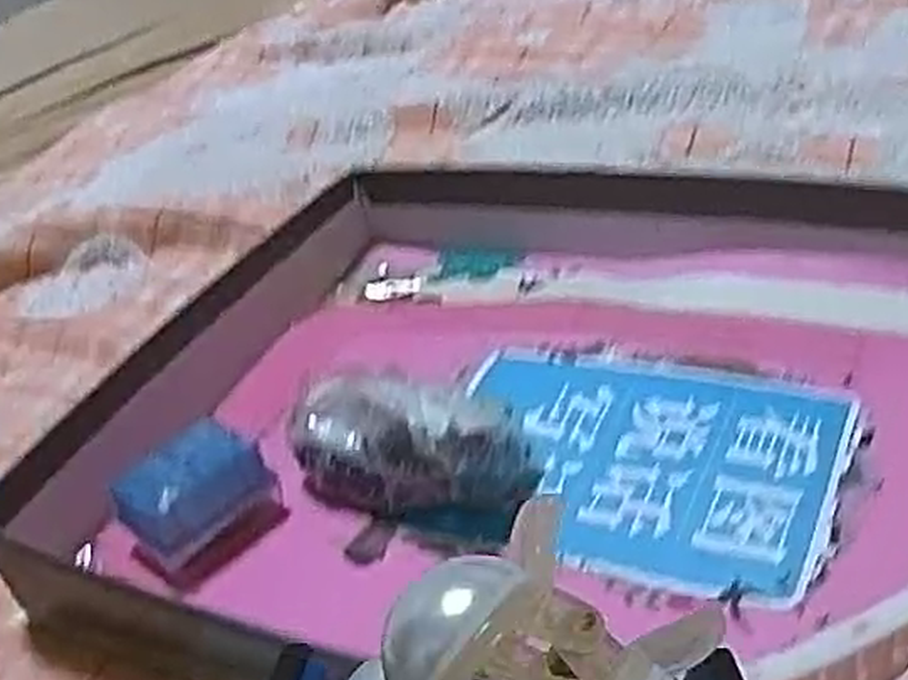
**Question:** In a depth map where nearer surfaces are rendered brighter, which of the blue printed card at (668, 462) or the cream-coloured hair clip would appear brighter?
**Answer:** the cream-coloured hair clip

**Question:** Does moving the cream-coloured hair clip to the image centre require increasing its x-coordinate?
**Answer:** no

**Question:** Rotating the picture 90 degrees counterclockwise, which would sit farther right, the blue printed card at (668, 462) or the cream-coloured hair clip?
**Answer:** the cream-coloured hair clip

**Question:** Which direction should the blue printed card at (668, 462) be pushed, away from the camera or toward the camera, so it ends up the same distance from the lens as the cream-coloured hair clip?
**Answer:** toward the camera

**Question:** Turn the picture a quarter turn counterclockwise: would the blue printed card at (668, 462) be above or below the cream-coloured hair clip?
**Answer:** below

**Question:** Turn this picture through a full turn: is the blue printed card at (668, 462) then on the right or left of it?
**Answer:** right

